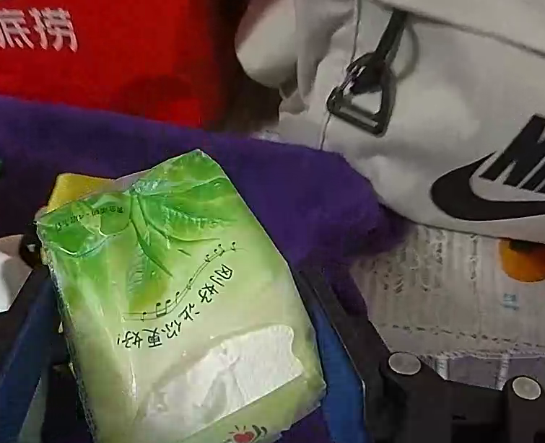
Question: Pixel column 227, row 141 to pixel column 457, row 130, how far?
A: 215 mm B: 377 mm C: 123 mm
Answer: C

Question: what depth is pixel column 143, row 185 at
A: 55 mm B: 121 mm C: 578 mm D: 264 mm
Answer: B

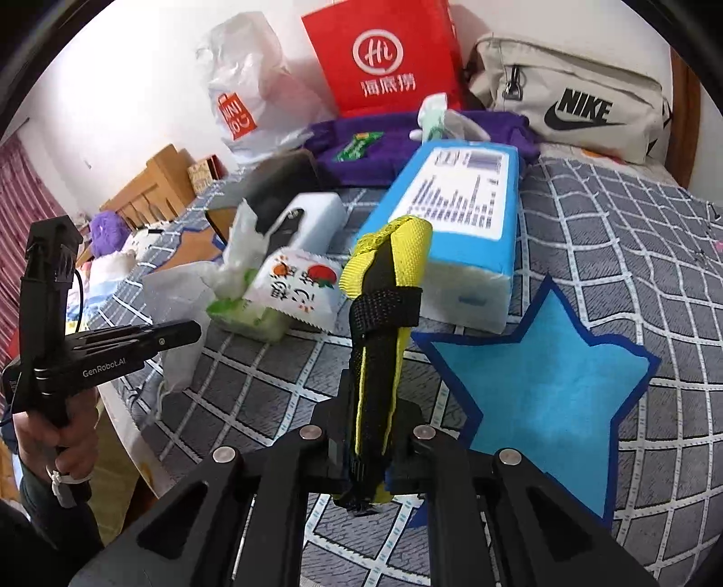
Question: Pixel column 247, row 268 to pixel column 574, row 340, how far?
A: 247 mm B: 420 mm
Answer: A

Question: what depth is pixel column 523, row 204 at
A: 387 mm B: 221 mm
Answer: B

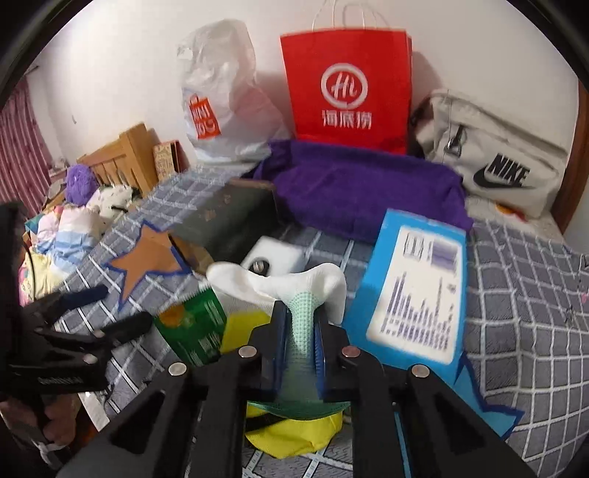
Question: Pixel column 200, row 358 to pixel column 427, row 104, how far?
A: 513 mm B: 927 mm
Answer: A

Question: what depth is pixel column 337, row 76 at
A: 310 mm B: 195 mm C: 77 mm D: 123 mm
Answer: A

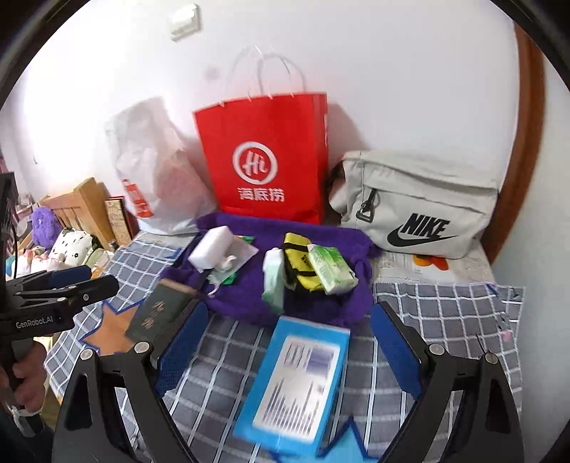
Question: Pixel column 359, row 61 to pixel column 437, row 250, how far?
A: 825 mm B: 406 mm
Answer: B

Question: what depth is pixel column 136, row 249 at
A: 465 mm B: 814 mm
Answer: A

